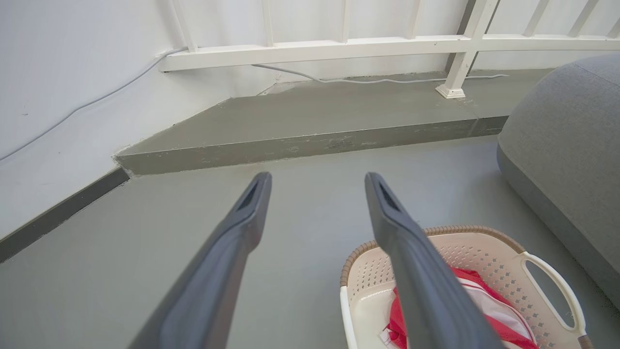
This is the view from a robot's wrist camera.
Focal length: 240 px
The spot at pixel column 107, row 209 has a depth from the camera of 0.552 meters.
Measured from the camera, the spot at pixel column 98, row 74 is 0.468 meters away.
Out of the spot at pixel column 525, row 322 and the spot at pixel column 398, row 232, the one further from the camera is the spot at pixel column 525, row 322.
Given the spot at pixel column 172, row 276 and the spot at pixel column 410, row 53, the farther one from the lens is the spot at pixel column 410, row 53.
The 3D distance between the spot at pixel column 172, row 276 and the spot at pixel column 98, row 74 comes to 0.433 meters.
